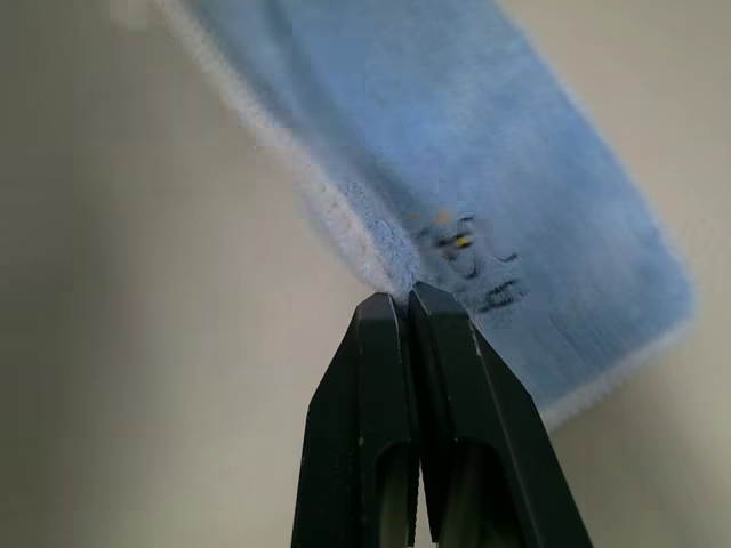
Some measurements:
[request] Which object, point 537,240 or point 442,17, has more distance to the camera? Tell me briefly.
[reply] The more distant is point 442,17.
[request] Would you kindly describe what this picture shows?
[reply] A dark gripper reaches the edge of a soft blue cloth with a small embroidered design, lying on a plain pale surface.
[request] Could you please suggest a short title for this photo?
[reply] A fitting title would be "Gripper Meets Cloth".
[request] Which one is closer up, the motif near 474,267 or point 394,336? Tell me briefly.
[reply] I'd say point 394,336.
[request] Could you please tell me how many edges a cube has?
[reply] A cube has 12 edges.
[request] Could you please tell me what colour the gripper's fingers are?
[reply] The gripper's fingers are black.
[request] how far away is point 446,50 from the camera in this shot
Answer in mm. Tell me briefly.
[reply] Roughly 214 millimetres.
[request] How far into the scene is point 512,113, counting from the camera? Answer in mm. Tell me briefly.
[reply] Looks like 210 millimetres.
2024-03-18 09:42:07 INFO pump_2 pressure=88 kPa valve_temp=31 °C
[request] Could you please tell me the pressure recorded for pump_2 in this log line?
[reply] The recorded pressure for pump_2 is 88 kPa.
